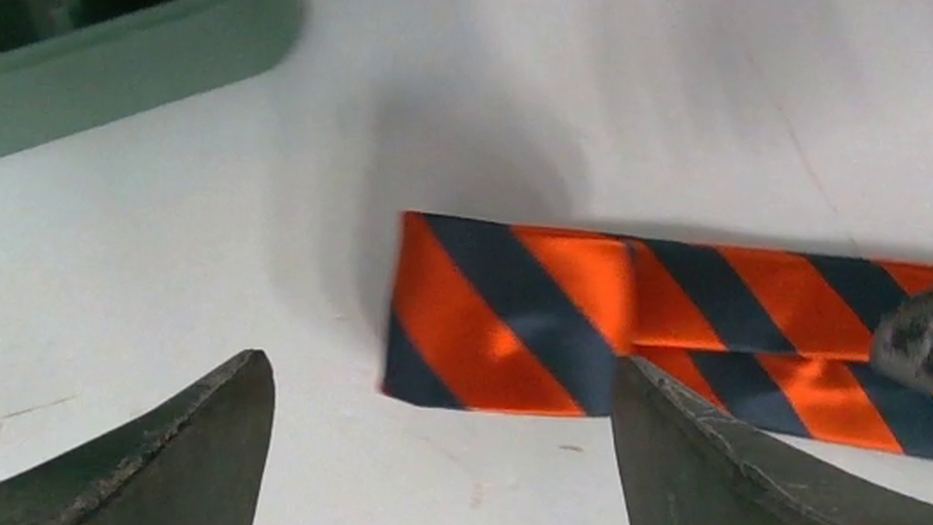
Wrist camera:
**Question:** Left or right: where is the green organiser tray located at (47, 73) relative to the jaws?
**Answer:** left

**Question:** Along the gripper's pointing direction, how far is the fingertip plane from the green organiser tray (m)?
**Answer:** roughly 0.077 m

